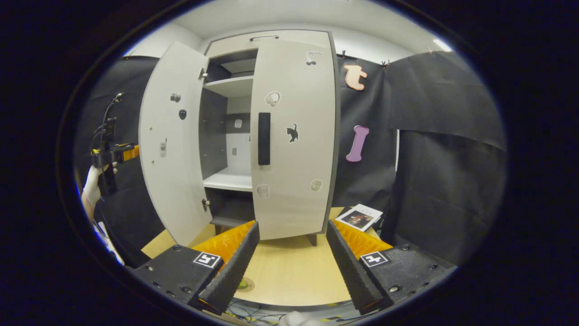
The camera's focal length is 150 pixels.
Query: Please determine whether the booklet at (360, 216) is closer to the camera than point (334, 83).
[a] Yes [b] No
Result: [b]
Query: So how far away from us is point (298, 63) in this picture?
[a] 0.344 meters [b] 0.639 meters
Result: [a]
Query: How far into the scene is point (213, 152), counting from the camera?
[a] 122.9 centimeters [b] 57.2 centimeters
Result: [b]
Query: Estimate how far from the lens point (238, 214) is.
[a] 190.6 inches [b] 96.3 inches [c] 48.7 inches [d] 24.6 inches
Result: [d]
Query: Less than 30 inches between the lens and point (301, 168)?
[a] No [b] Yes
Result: [b]
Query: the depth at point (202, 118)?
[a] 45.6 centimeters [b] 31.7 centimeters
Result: [a]
